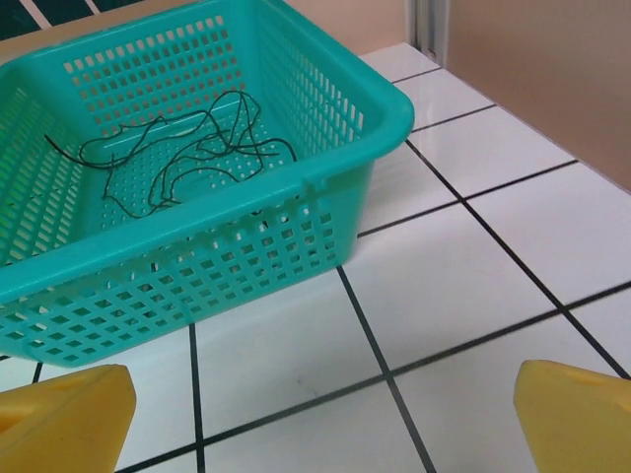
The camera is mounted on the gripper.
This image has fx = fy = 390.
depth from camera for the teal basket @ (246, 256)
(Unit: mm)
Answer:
About 200 mm.
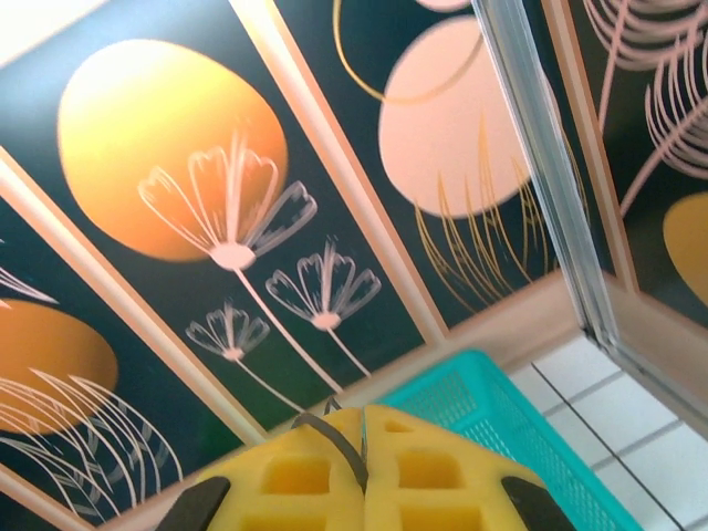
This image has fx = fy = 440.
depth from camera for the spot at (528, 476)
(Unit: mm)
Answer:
About 64 mm.
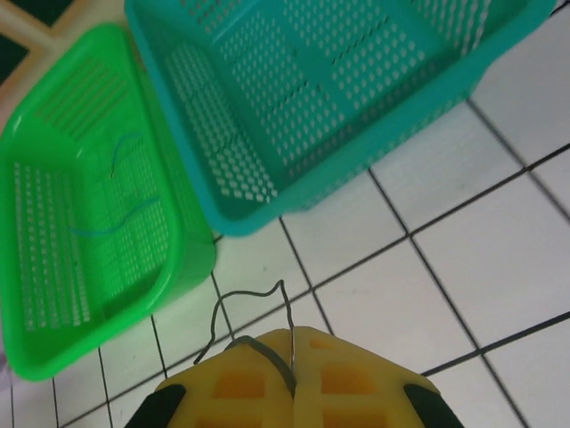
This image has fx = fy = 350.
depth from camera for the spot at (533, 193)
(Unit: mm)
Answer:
About 261 mm.
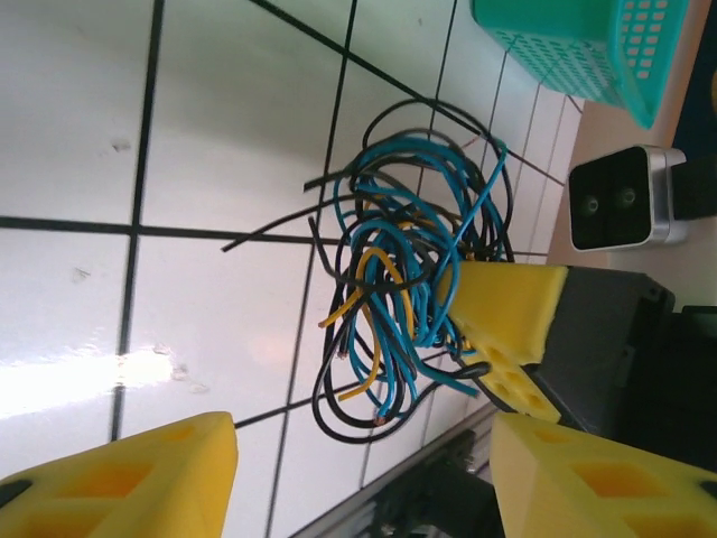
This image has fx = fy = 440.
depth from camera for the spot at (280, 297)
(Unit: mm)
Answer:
About 235 mm.
